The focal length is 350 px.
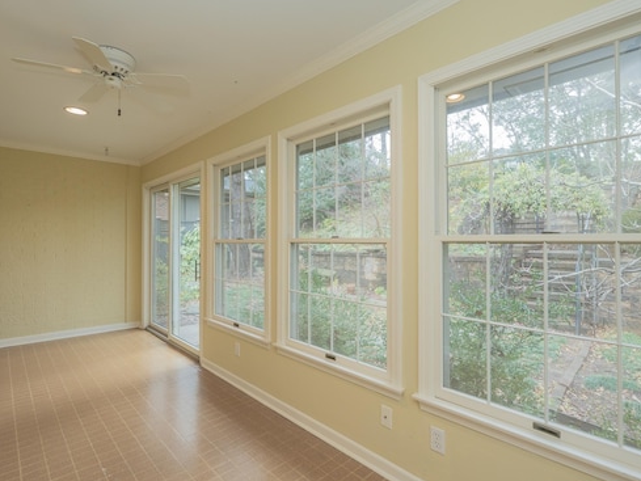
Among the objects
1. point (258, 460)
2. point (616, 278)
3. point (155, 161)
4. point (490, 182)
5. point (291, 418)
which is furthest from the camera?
point (155, 161)

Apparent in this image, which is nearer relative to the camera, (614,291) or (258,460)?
(614,291)

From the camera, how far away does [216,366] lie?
3.43 metres

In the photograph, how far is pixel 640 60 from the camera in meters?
1.43

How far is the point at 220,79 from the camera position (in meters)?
2.61

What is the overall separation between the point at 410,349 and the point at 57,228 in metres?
4.80

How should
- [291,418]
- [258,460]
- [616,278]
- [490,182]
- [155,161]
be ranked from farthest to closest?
1. [155,161]
2. [291,418]
3. [258,460]
4. [490,182]
5. [616,278]

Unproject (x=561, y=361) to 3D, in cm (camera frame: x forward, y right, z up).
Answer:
(157, 101, -51)

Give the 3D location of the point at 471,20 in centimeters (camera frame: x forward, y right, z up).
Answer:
(173, 72, 106)

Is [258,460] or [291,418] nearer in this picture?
[258,460]

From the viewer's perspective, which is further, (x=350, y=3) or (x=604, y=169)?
(x=350, y=3)

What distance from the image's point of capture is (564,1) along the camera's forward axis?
4.90 ft

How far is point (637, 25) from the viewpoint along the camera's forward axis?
1.40 m

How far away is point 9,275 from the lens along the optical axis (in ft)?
13.3

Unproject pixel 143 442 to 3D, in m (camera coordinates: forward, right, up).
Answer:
(2.23, -1.19, -1.35)

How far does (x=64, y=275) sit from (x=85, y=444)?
3160 millimetres

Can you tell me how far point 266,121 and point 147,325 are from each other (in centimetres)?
385

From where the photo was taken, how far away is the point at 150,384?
123 inches

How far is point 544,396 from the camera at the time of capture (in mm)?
1597

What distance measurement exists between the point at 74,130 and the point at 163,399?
3.07 metres

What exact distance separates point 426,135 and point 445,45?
45cm

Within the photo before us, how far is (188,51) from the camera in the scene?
221 centimetres

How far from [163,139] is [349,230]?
117 inches
